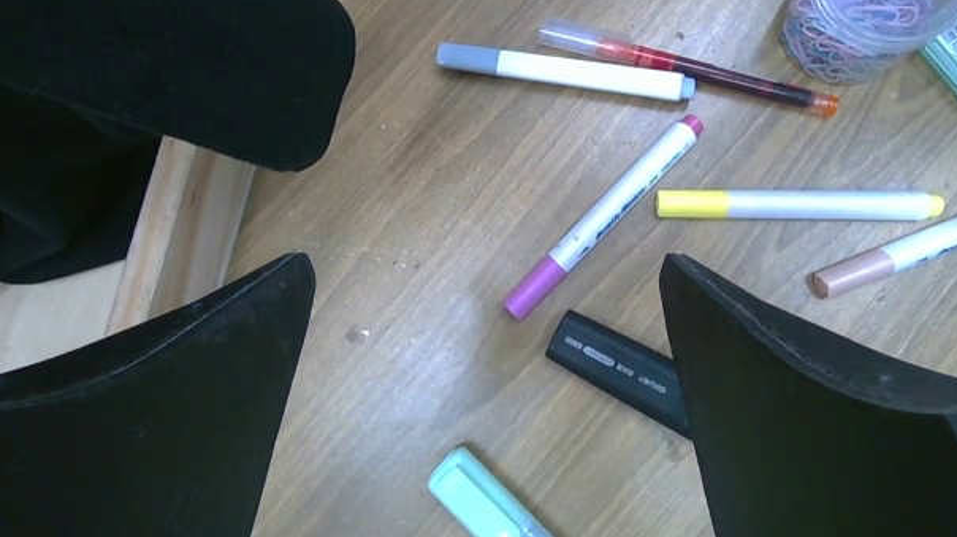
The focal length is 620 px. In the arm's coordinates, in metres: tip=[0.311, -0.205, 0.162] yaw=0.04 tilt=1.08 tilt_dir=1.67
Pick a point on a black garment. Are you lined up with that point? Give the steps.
Black garment: at (156, 21)
Where the gripper would land, going straight down: (530, 292)
Offset right in the image ≈ -0.072 m
Offset up in the image ≈ 0.054 m
Image right, in the arm's axes = (cos(yaw), sin(yaw)) = (cos(0.04), sin(0.04)) = (0.999, 0.040)
Image up, in the arm's axes = (-sin(yaw), cos(yaw)) = (-0.040, 0.999)
Move = offset right × image right + offset up × image up = -0.072 × (0.999, 0.040) + 0.054 × (-0.040, 0.999) = (-0.074, 0.051) m
Goal = tip + move = (0.311, -0.205) + (-0.074, 0.051) = (0.237, -0.154) m
Distance to move = √((-0.074)² + 0.051²) = 0.090 m
Lined up (within 0.02 m)? 0.090 ≥ 0.02, so no
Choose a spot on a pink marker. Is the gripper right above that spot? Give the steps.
Pink marker: at (677, 140)
Where the gripper would land, going straight down: (530, 292)
Offset right in the image ≈ 0.068 m
Offset up in the image ≈ 0.067 m
Image right, in the arm's axes = (cos(yaw), sin(yaw)) = (cos(0.04), sin(0.04)) = (0.999, 0.040)
Image up, in the arm's axes = (-sin(yaw), cos(yaw)) = (-0.040, 0.999)
Move = offset right × image right + offset up × image up = 0.068 × (0.999, 0.040) + 0.067 × (-0.040, 0.999) = (0.065, 0.070) m
Goal = tip + move = (0.311, -0.205) + (0.065, 0.070) = (0.376, -0.135) m
Distance to move = √(0.065² + 0.070²) = 0.096 m
Lined up (within 0.02 m)? 0.096 ≥ 0.02, so no
